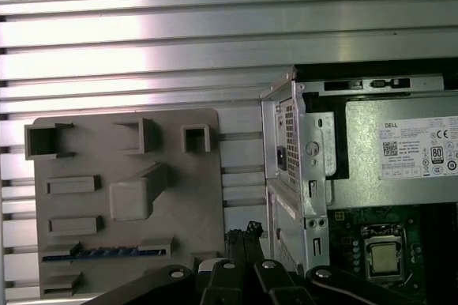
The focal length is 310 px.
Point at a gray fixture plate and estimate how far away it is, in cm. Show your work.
Location: (186, 215)
Edges: (36, 206), (221, 196)
Apparent span = sqrt((221 - 36)^2 + (206 - 196)^2) = 185 px
Real span: about 21.6 cm
Distance = focal length * real span / apparent span = 310 * 21.6 / 185 = 36.2 cm
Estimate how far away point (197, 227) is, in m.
0.37
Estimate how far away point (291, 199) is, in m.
0.26
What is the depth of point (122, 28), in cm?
37.8
